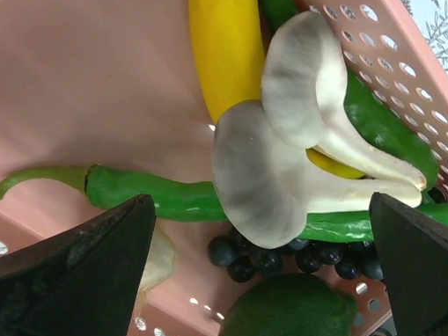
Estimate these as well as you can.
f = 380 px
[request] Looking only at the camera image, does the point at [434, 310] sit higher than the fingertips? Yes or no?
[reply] No.
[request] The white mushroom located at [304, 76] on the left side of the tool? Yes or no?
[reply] no
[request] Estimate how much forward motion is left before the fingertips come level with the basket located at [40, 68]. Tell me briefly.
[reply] Roughly 2.6 inches.
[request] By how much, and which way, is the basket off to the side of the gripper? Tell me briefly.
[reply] From here, 4.2 inches left.
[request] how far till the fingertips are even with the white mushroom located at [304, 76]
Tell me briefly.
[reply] It's 1.7 inches.
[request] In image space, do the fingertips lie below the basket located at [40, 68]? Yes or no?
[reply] Yes.
